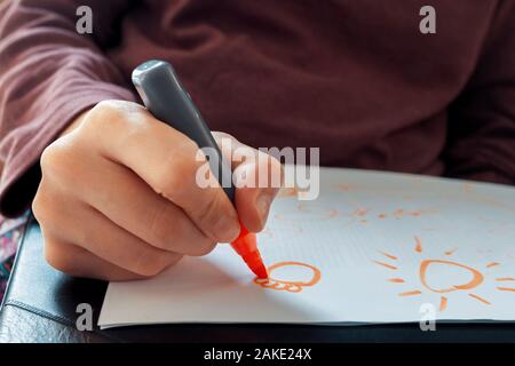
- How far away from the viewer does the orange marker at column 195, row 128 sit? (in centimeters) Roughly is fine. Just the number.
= 44
